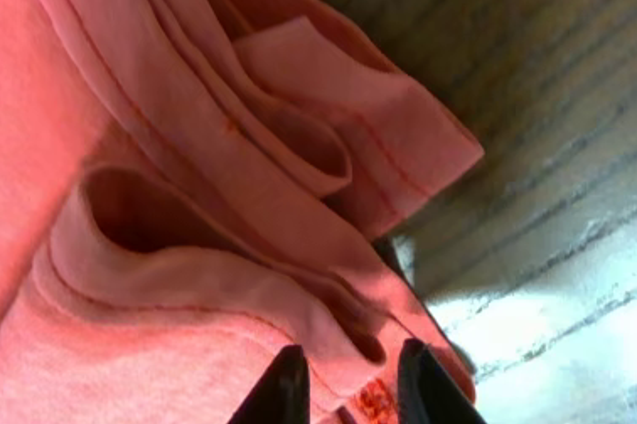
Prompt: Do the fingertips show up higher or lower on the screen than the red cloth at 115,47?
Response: lower

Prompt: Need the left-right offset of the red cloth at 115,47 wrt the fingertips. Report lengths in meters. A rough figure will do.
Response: left: 0.04

